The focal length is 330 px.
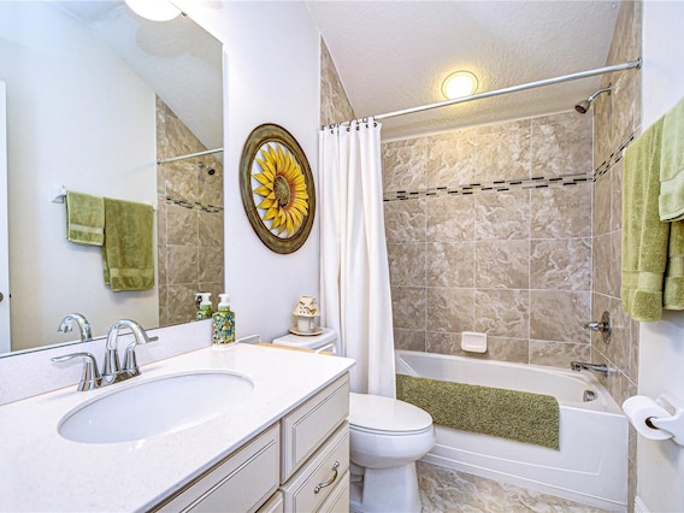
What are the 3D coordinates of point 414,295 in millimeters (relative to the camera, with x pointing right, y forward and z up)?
(590, 2706, -321)

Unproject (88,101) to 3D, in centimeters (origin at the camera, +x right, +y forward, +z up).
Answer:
(-71, 89, 43)

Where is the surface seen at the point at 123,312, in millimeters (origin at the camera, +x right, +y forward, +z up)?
(-671, 972, -172)

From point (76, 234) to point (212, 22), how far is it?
1039mm

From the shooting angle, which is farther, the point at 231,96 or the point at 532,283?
the point at 532,283

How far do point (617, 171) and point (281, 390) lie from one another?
2008 millimetres

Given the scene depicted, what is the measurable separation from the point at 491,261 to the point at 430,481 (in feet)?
4.92

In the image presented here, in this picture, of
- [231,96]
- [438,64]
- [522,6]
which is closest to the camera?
[231,96]

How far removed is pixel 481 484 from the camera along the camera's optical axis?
1762 mm

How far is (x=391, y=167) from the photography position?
2.79 metres

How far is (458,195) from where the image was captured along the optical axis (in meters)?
2.57

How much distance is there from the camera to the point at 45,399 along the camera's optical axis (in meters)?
0.74

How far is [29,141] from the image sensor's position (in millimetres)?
770

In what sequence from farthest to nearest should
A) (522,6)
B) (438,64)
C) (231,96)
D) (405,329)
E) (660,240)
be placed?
(405,329) > (438,64) > (522,6) > (231,96) > (660,240)

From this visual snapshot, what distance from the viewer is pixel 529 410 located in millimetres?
1733

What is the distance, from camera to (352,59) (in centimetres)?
224

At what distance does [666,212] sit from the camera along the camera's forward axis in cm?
95

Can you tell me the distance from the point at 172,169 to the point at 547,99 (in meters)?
2.36

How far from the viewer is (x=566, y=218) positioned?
7.55ft

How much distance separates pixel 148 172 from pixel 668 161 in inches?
61.4

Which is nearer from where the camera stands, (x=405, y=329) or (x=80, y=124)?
(x=80, y=124)

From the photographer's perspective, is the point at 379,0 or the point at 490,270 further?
the point at 490,270

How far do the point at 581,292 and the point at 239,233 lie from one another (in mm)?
2244
